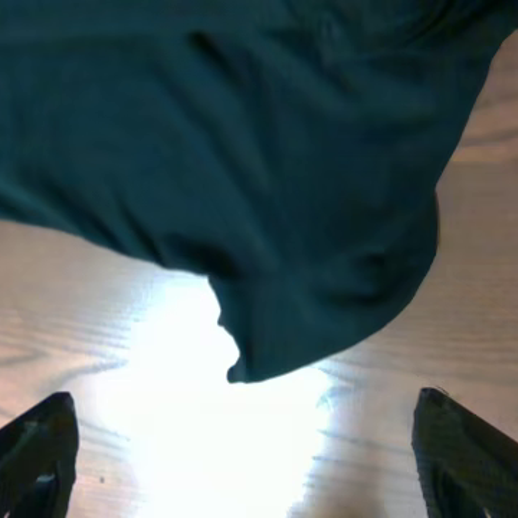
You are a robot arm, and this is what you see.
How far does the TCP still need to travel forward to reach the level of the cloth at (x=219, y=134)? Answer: about 295 millimetres
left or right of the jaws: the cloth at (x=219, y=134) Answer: left
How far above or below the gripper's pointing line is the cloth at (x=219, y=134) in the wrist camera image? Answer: up 7 millimetres
